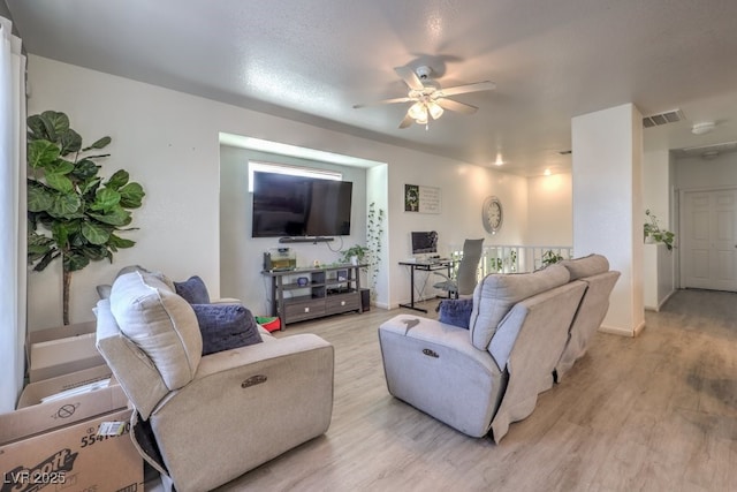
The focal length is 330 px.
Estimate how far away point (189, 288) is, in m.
2.623
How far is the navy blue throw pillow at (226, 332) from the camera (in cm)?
172.7
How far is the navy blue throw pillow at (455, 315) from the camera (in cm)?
212.9
